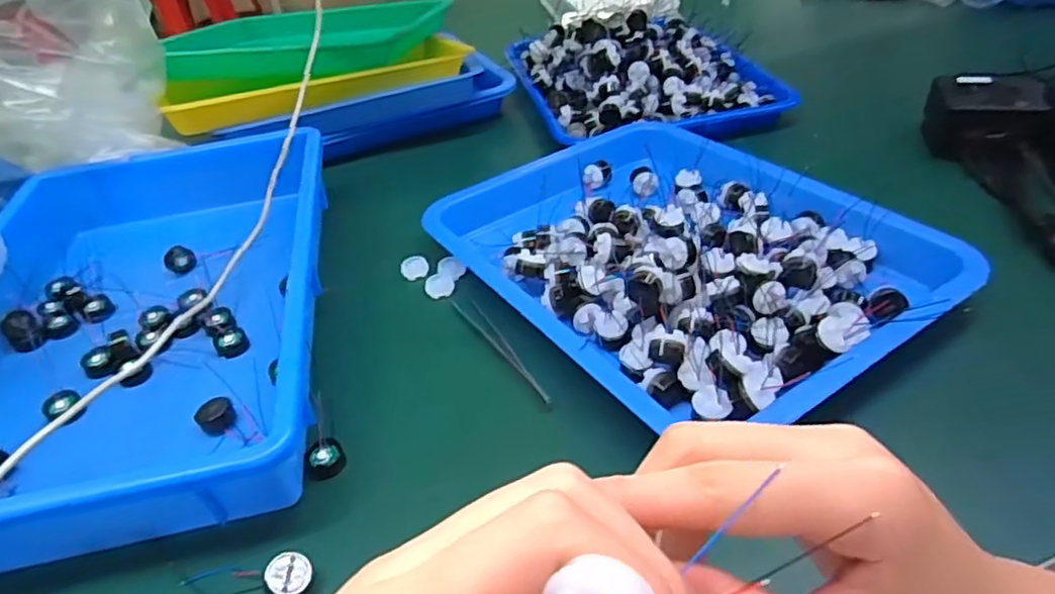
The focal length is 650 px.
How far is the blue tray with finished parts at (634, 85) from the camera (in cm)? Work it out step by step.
Edges: (536, 107), (799, 93)
Actual size ≈ 29.5 cm
Apparent size = sqrt((799 - 536)^2 + (107 - 93)^2) = 263 px
Depth = focal length * actual size / apparent size = 650 * 29.5 / 263 = 72.9 cm
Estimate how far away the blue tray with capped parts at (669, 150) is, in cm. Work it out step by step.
Edges: (424, 214), (990, 271)
Actual size ≈ 41.8 cm
Apparent size = sqrt((990 - 424)^2 + (271 - 214)^2) = 569 px
Depth = focal length * actual size / apparent size = 650 * 41.8 / 569 = 47.8 cm
